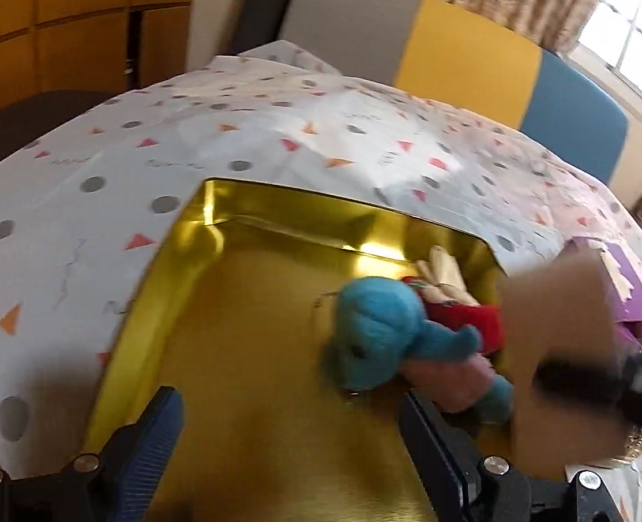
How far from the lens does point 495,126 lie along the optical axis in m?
0.869

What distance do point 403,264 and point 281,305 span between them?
0.458 ft

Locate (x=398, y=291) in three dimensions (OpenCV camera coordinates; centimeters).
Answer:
(4.6, 1.7, 20.6)

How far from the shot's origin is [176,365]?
0.704 ft

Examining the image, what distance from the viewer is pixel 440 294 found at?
0.247m

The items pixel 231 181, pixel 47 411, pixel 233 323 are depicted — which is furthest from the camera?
pixel 231 181

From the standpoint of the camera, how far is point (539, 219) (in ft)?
2.014

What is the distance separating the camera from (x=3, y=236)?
9.96 inches

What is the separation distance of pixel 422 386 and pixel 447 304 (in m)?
0.060

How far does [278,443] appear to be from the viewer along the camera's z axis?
0.636 feet

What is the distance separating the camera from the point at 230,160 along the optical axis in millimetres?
427

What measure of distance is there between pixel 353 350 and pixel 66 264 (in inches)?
9.87

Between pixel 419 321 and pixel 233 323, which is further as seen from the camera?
pixel 233 323

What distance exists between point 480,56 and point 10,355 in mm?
1156

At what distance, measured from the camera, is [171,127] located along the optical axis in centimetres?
45.9

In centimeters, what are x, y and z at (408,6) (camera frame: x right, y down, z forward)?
(27.0, -75.1, 82.1)

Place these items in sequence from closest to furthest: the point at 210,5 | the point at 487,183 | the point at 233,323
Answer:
the point at 233,323, the point at 487,183, the point at 210,5

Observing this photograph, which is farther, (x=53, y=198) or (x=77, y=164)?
(x=77, y=164)

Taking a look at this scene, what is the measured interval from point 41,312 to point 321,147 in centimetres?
40.8

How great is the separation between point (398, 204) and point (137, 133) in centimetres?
38.0

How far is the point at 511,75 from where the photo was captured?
0.822 m

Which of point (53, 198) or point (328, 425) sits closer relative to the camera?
point (328, 425)

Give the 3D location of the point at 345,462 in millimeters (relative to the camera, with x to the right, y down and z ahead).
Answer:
(17, 123, 193)
